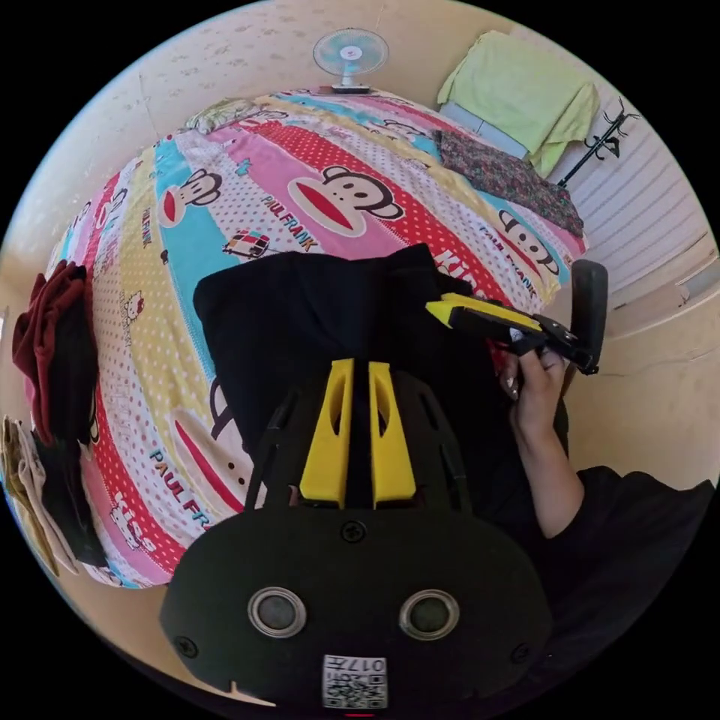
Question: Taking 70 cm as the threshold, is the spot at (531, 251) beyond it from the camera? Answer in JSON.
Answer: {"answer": false}

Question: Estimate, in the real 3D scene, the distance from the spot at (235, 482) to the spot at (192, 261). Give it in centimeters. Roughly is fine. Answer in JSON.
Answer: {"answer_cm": 31}

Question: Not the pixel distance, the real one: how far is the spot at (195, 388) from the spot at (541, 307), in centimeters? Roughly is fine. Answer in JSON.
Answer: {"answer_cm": 55}

